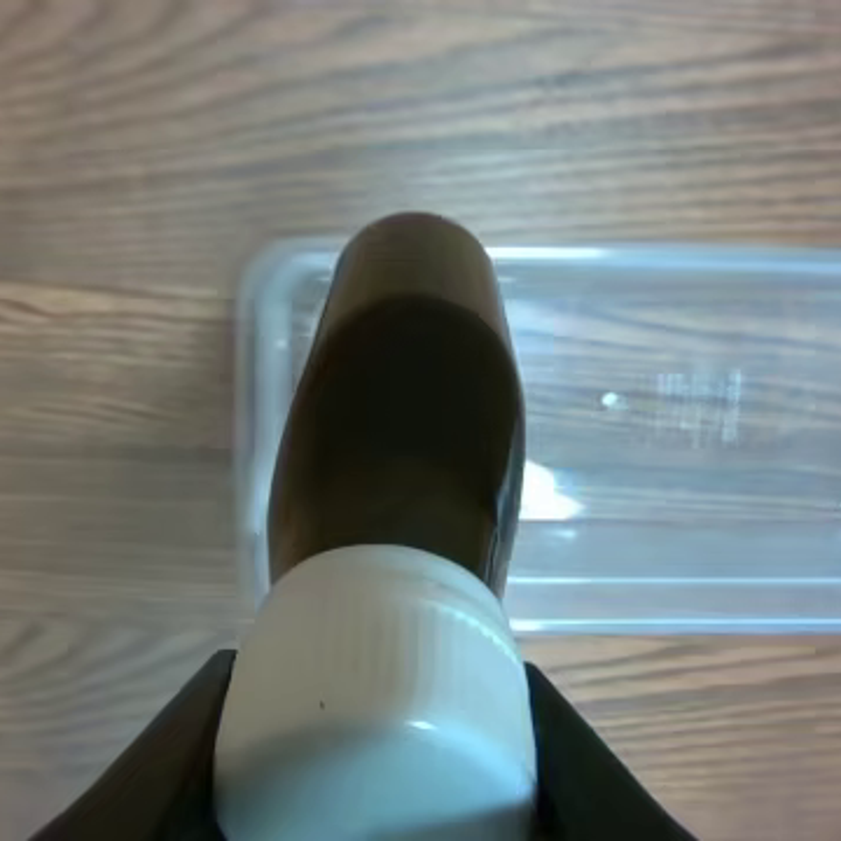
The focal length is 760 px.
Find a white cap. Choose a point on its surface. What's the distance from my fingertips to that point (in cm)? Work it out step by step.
Where the fingertips would meet: at (362, 691), depth ≈ 9.5 cm
White cap: at (374, 739), depth ≈ 6.8 cm
Forward = object depth − fingertip depth = 6.8 − 9.5 = -2.7 cm
Right of the fingertips ≈ 0.1 cm
Down from the fingertips ≈ -0.5 cm
Total distance = √(forward² + right² + down²) = √((-2.7)² + 0.1² + (-0.5)²) = 2.7 cm
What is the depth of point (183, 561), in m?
0.36
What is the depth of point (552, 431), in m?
0.36
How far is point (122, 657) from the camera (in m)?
0.37
